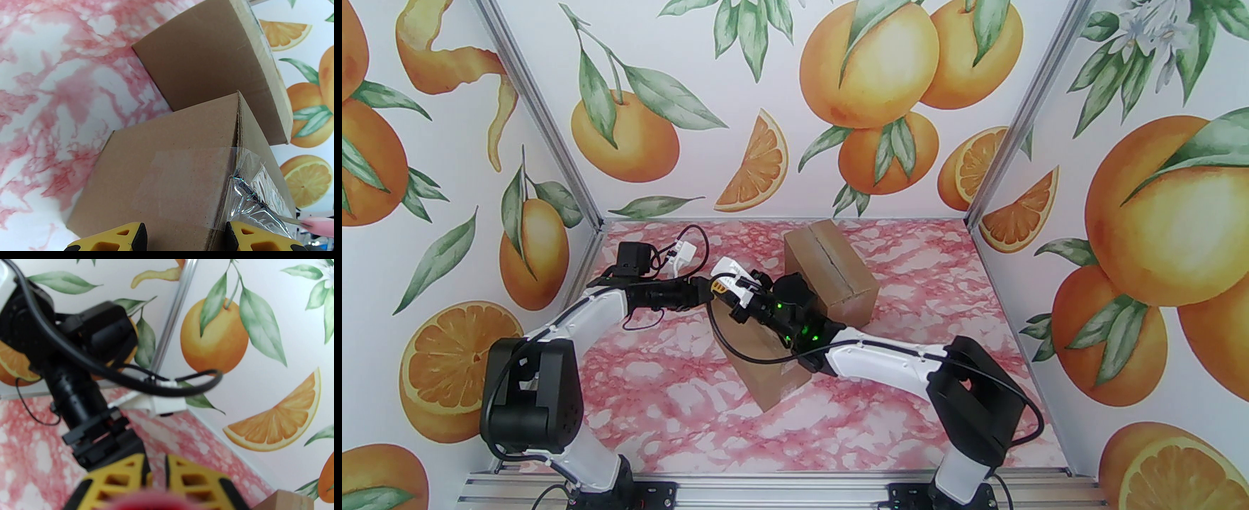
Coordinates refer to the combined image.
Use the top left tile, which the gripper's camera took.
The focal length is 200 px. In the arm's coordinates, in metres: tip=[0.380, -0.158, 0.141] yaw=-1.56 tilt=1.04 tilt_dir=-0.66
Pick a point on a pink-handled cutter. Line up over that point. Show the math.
Pink-handled cutter: at (333, 229)
Spot straight below the gripper: (173, 224)
Gap right in the picture ≈ 0.053 m
Gap up in the picture ≈ -0.016 m
Picture right, in the arm's axes = (cos(yaw), sin(yaw)) = (cos(-1.56), sin(-1.56)) = (0.011, -1.000)
Picture up, in the arm's axes = (-sin(yaw), cos(yaw)) = (1.000, 0.011)
Move = gap right × picture right + gap up × picture up = 0.053 × (0.011, -1.000) + (-0.016) × (1.000, 0.011) = (-0.015, -0.053) m
New position = tip + move = (0.380, -0.158) + (-0.015, -0.053) = (0.365, -0.211) m
Length of the move = √((-0.015)² + (-0.053)²) = 0.055 m
Lined up before moving (within 0.02 m)? 0.055 ≥ 0.02, so no
